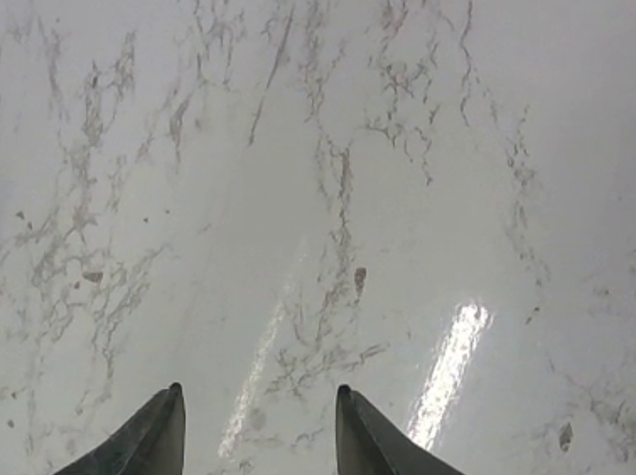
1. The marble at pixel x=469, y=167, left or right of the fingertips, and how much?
To line the gripper up with the marble at pixel x=469, y=167, it needs to move 10.2 cm right.
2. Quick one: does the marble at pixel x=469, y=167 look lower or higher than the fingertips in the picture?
In the picture, the marble at pixel x=469, y=167 appears higher than the fingertips.
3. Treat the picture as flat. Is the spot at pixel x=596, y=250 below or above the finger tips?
In the picture, the spot at pixel x=596, y=250 is above the finger tips.
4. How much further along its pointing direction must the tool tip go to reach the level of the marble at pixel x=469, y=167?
Counting only the direction the gripper points, the marble at pixel x=469, y=167 is ahead of the jaw tips by 18.1 cm.
